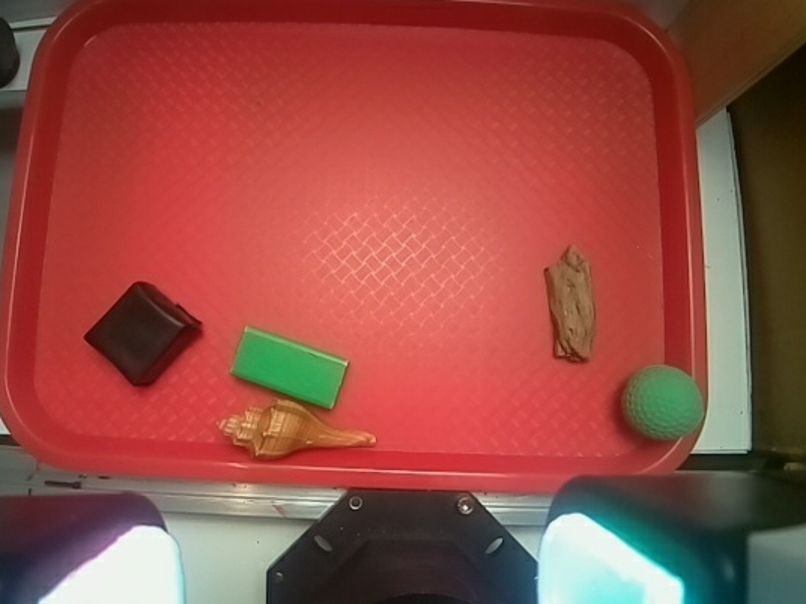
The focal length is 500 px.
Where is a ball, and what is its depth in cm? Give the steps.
Location: (662, 401)
Endpoints: (621, 403), (702, 403)
Size in the image = 702 - 621 = 81 px
Real size ~ 4.3 cm
Distance = focal length * real size / size in the image = 500 * 4.3 / 81 = 26.5 cm
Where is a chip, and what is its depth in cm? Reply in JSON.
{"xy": [572, 305], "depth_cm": 29.2}
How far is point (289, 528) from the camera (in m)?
0.286
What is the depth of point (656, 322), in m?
0.297
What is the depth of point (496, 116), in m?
0.308
